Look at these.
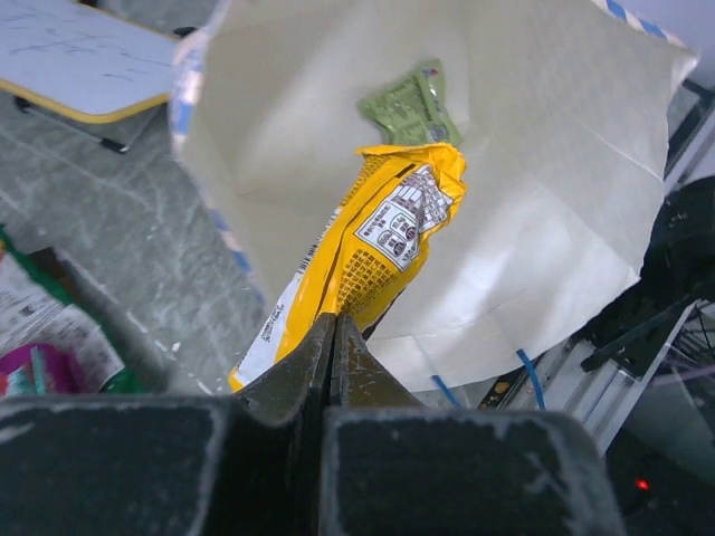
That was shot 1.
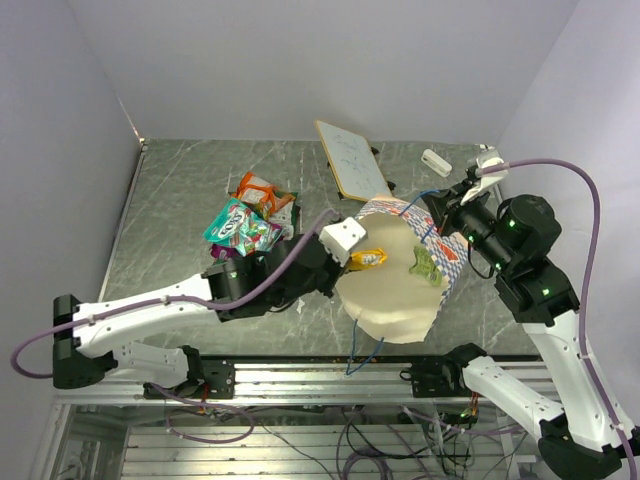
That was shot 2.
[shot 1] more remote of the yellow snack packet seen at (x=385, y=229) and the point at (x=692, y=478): the point at (x=692, y=478)
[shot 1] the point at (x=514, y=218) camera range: 40 cm
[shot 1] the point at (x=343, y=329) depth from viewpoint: 12 cm
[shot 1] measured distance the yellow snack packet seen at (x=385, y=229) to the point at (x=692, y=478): 87 cm
